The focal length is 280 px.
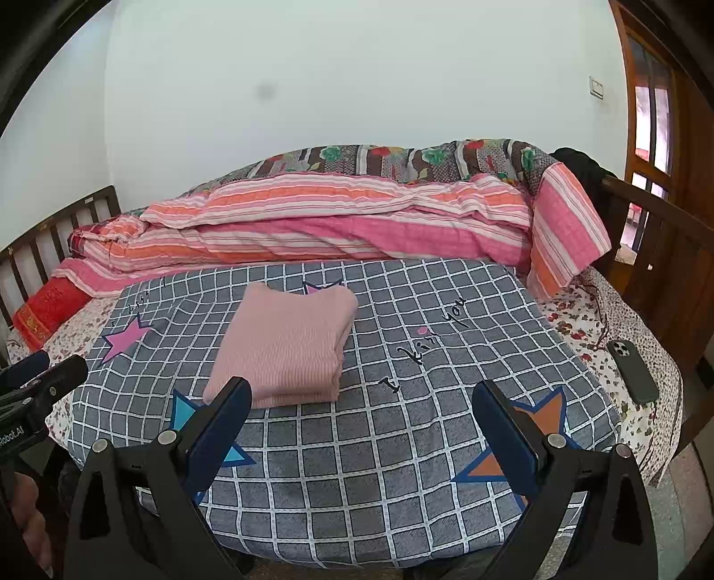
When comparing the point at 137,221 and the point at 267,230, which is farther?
the point at 137,221

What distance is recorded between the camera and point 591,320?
414 millimetres

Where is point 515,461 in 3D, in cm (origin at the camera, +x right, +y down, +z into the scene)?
(5.0, 5.2, 6.9)

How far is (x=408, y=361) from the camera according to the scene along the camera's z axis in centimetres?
38.8

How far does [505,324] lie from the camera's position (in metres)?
0.451

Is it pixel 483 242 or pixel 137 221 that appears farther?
pixel 137 221

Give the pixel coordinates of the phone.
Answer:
(634, 371)

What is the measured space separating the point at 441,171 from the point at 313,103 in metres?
0.422

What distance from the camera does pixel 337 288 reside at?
0.465m

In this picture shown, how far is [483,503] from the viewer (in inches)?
8.62

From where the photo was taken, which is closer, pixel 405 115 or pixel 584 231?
pixel 584 231

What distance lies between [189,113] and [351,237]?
2.791 ft

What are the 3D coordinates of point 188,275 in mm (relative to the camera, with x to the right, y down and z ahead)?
(-426, -72, 577)

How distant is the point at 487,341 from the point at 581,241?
29.7cm

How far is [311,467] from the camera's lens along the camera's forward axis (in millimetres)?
267

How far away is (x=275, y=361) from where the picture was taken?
33.2cm

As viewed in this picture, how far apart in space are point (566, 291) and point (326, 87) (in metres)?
0.842

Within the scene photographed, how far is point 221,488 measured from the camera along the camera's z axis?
244 mm
